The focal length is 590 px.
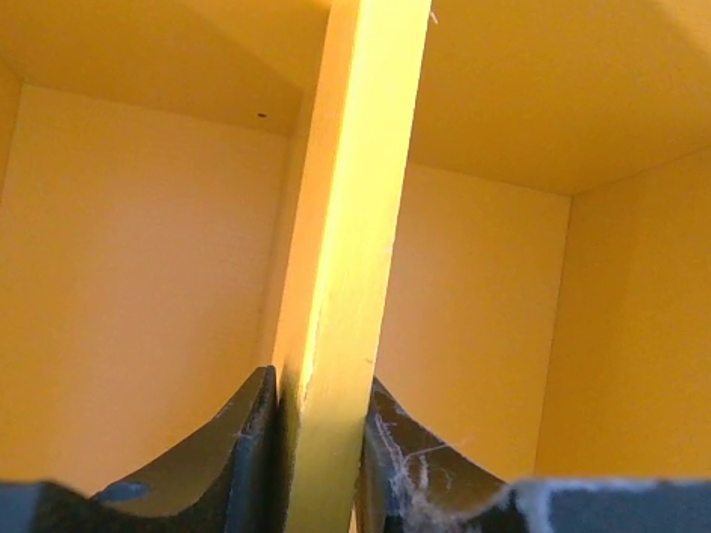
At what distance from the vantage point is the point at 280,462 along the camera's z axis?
0.117 meters

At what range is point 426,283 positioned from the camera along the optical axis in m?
0.324

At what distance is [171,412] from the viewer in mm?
281

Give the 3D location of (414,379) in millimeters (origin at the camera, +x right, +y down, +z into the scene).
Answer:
(31, 60, 312)

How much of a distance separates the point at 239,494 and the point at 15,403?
0.833 ft

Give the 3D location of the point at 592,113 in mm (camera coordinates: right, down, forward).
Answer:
(96, -61, 249)

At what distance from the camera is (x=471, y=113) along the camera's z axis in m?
0.262

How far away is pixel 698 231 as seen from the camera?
0.265 m

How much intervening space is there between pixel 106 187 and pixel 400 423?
24.0 centimetres

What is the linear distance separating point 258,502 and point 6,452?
24.1cm

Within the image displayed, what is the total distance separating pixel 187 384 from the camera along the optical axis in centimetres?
28.5

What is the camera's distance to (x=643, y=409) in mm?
270

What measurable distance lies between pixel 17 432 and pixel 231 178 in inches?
6.42

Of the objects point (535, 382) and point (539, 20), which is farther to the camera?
point (535, 382)

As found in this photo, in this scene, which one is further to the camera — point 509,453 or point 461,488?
point 509,453

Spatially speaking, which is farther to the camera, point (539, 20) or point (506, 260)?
point (506, 260)

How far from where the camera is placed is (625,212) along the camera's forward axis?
1.015 feet

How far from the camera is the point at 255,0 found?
0.647ft

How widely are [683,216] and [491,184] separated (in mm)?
98

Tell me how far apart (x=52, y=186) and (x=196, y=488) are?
0.260 metres

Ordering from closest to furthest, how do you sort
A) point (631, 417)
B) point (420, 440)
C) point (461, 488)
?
point (461, 488)
point (420, 440)
point (631, 417)

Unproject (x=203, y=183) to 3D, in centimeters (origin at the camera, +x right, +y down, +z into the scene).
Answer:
(-7.8, -4.2, 30.1)

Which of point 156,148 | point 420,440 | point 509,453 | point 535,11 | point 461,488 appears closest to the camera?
point 461,488
